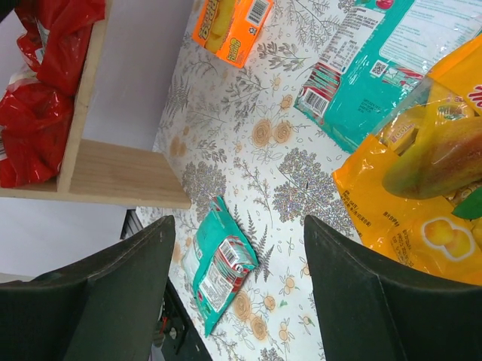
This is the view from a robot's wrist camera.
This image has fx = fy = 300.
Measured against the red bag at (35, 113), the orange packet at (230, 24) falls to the right in the image.
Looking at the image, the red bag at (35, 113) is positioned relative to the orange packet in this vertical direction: down.
